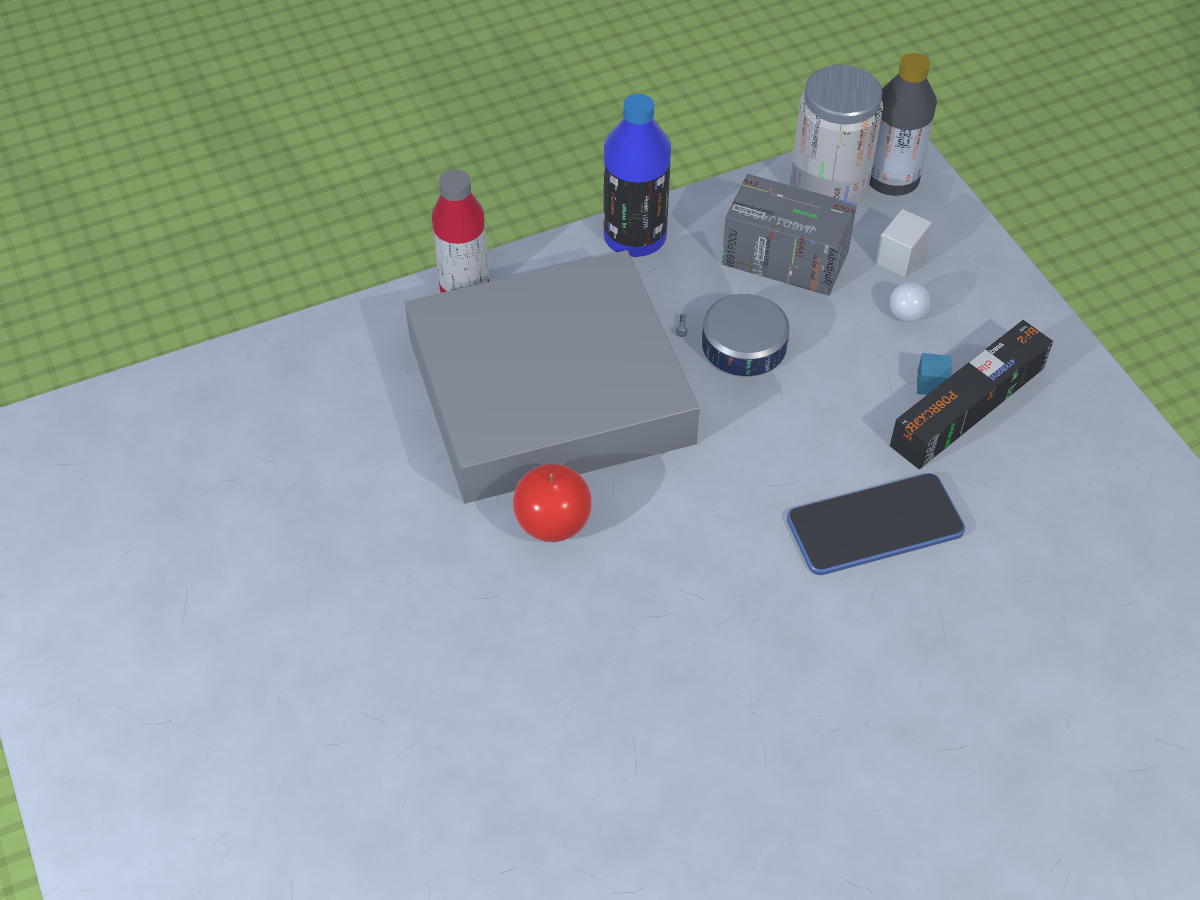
Input: Any idea how far the point at 655,448 is from the box at 970,394?
[1] 0.14 m
[2] 0.30 m
Output: [2]
Input: Judging from the image, how far is the bottle at 904,128 from the point at 520,414?
[1] 0.94 m
[2] 0.52 m
Output: [2]
Input: Measure the straight-line distance from the point at 638,242 to the point at 633,114.
[1] 0.16 m
[2] 0.33 m
[3] 0.07 m
[4] 0.03 m
Output: [1]
Input: At what distance from the camera does the bottle at 904,128 appear?
[1] 0.93 m
[2] 1.69 m
Output: [2]
Input: Length of the straight line joining the point at 632,269 and the point at 834,99?
[1] 0.43 m
[2] 0.27 m
[3] 1.10 m
[4] 0.69 m
Output: [2]
